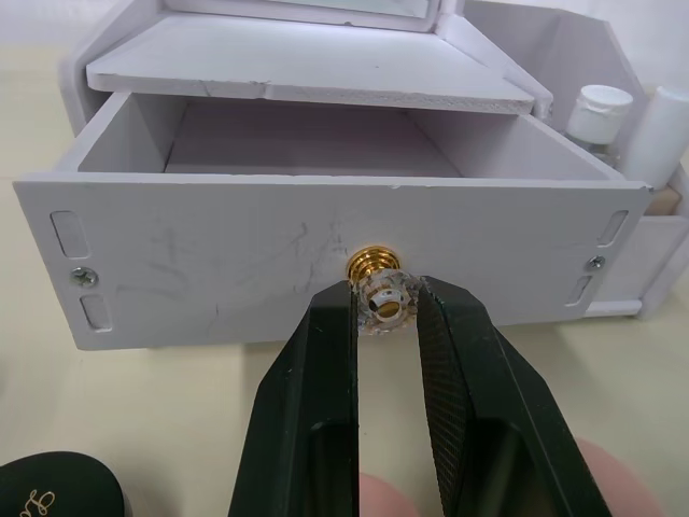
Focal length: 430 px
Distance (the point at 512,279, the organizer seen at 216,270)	81 millimetres
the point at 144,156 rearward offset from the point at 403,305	46 millimetres
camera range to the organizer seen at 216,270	102 millimetres
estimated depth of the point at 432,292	88 millimetres
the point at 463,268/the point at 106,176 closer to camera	the point at 106,176
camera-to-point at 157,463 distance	153 millimetres
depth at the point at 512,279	120 millimetres
